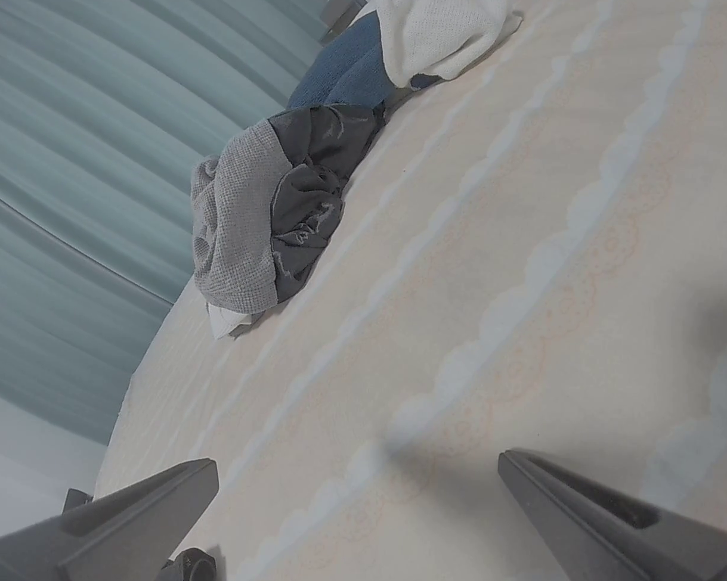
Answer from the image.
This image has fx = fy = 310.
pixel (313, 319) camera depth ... 0.221 meters.
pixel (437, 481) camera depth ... 0.097 meters.
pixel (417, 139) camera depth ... 0.254 meters.
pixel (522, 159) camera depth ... 0.149 meters.
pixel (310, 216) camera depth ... 0.289 meters.
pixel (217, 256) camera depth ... 0.247 meters.
